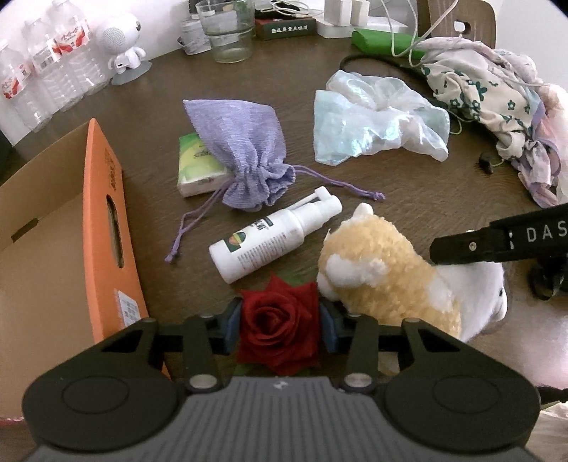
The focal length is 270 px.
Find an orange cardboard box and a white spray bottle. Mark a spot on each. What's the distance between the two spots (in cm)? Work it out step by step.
Orange cardboard box: pixel (106, 227), depth ≈ 15.1 cm
White spray bottle: pixel (273, 234), depth ≈ 17.0 cm
Gap across the image ≈ 11.3 cm
Depth gap = 17.0 - 15.1 = 1.9 cm
Total distance = √(gap across the image² + depth gap²) = √(11.3² + 1.9²) = 11.5 cm
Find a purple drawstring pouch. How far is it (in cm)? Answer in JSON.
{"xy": [245, 152], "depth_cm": 19.4}
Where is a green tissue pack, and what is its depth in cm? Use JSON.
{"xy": [197, 166], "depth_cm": 20.9}
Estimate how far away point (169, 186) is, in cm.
22.7
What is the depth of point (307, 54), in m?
0.348
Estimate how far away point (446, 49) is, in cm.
25.2
